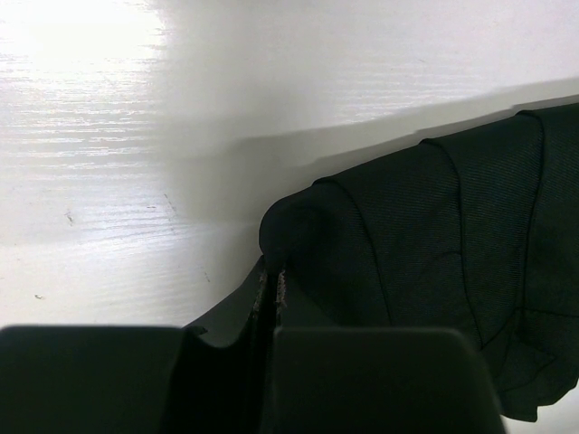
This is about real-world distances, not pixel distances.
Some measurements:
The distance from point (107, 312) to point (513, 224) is 201 mm.
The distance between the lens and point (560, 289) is 184 mm.
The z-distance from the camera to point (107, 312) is 169 mm.
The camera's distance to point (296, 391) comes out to 30 mm.
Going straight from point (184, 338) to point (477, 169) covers 156 mm.
